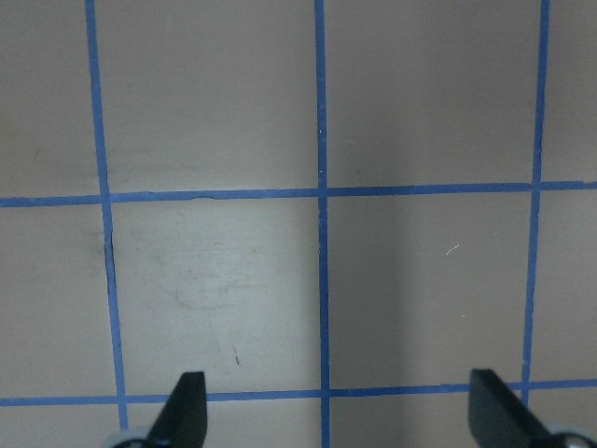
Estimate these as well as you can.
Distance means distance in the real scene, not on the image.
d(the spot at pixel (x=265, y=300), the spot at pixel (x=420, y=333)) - 185 millimetres
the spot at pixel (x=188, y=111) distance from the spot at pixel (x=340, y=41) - 179 millimetres
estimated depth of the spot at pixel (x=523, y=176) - 484 millimetres
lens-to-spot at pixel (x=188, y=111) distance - 468 millimetres
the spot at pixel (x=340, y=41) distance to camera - 461 millimetres
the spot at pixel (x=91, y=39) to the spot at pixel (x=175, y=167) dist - 158 millimetres
